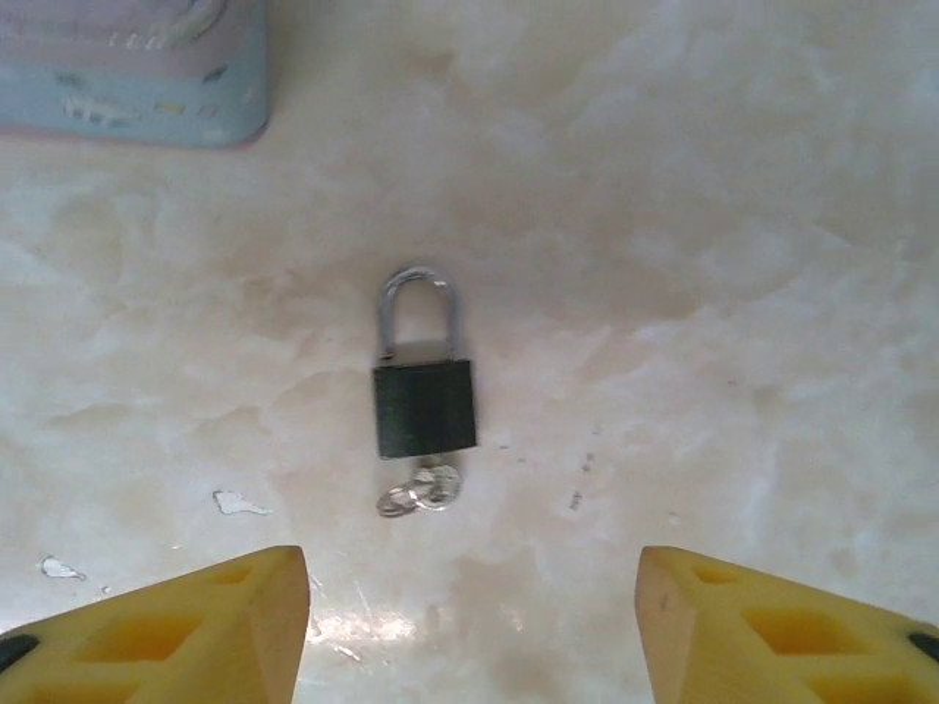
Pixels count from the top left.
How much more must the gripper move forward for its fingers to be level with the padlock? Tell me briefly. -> 88 millimetres from the fingertips.
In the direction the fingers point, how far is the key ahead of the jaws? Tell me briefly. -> The key is 85 millimetres ahead.
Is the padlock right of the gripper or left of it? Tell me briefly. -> The padlock? left.
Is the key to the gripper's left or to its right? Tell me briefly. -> Easy: left.
